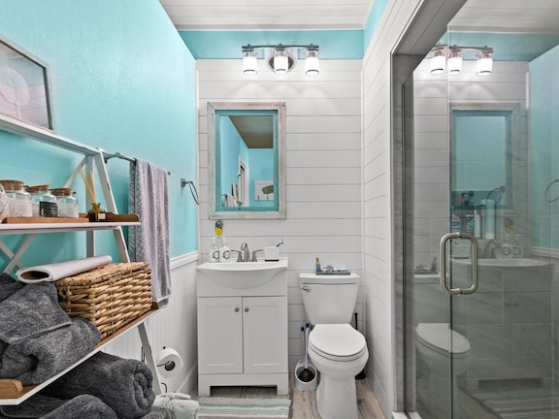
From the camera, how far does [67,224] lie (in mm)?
966

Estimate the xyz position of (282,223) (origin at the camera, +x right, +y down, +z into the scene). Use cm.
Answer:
(3, 11, 298)

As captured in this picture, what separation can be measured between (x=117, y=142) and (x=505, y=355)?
1666 millimetres

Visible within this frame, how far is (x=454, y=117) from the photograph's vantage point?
1.53 metres

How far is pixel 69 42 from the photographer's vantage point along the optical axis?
1.30 m

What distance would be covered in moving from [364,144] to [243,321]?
1.58 m

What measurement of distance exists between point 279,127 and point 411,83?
1.18 m

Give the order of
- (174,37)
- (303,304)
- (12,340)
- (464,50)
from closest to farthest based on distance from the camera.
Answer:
(12,340) < (464,50) < (174,37) < (303,304)

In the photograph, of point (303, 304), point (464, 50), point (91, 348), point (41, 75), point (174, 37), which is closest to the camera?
point (91, 348)

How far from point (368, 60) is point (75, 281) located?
2423 mm

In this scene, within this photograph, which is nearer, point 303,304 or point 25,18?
point 25,18

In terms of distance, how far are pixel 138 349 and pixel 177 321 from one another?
0.66 metres

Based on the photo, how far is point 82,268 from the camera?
109 cm

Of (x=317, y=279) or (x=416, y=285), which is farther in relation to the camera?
(x=317, y=279)

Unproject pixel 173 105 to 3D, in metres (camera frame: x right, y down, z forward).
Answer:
(-0.65, -0.64, 2.36)

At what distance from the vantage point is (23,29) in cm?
109

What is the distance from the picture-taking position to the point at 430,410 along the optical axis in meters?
1.83

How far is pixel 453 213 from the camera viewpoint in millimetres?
1558

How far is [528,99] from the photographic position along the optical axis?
42.7 inches

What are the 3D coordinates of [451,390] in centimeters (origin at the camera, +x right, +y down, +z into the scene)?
(73, 77, 157)

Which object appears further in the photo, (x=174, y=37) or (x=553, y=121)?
(x=174, y=37)

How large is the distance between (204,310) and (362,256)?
125cm

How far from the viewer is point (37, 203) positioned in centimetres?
97
